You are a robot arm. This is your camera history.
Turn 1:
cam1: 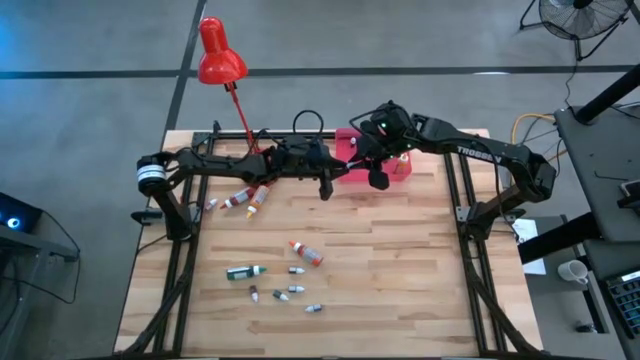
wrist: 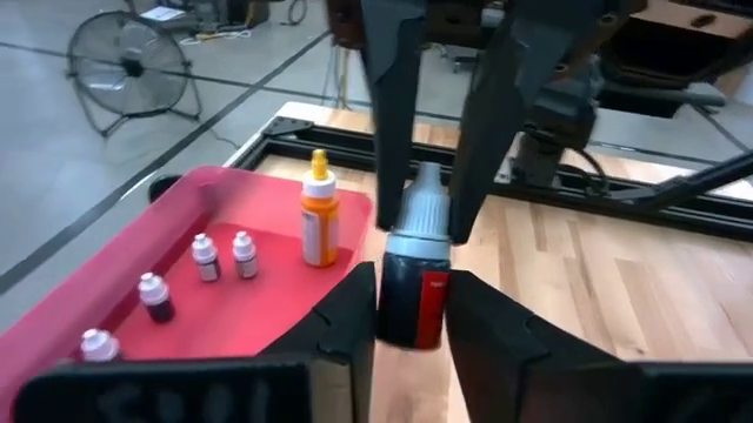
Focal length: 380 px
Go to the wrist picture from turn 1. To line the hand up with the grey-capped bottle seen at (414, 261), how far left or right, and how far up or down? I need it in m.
0.001 metres left / 0.011 metres up
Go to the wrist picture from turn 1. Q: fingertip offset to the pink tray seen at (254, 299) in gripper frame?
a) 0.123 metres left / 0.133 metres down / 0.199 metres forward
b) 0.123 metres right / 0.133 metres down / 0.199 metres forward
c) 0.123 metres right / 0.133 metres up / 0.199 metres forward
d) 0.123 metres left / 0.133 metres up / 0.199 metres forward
a)
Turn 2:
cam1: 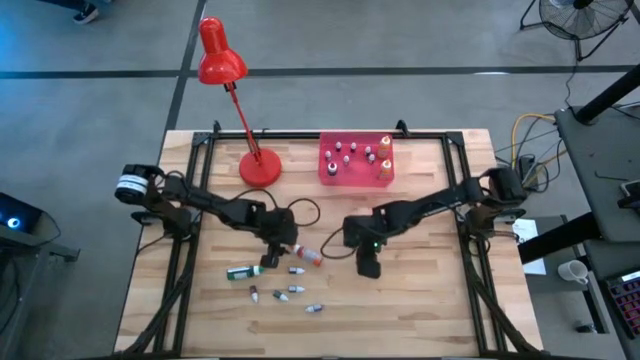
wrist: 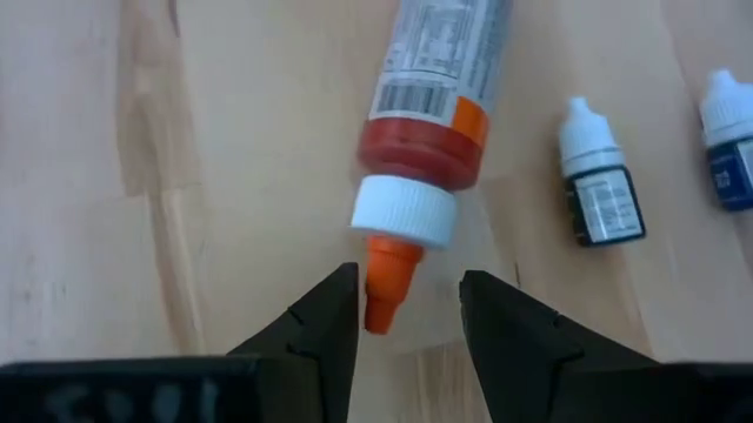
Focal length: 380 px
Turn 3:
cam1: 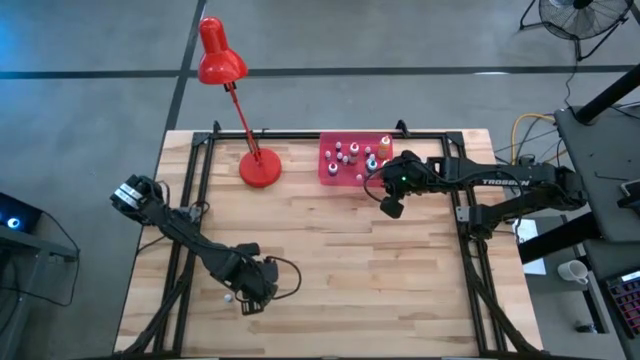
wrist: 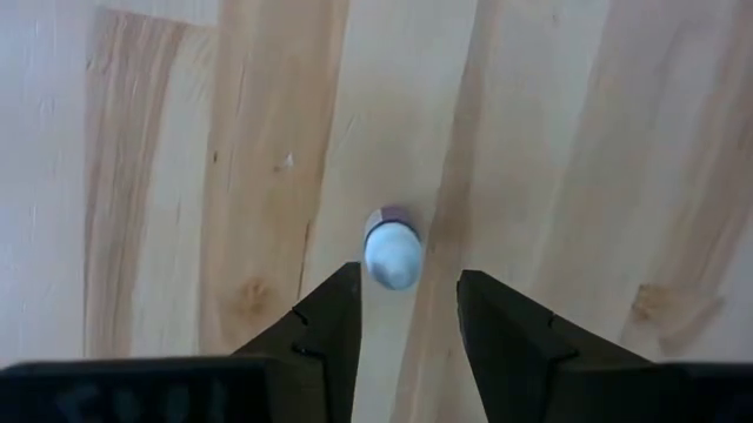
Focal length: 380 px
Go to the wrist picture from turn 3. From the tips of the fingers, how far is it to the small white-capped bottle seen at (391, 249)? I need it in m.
0.013 metres
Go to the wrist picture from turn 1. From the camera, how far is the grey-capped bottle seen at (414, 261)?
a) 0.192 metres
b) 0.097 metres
b)
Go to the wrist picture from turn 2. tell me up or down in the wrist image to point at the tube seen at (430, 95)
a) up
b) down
a)
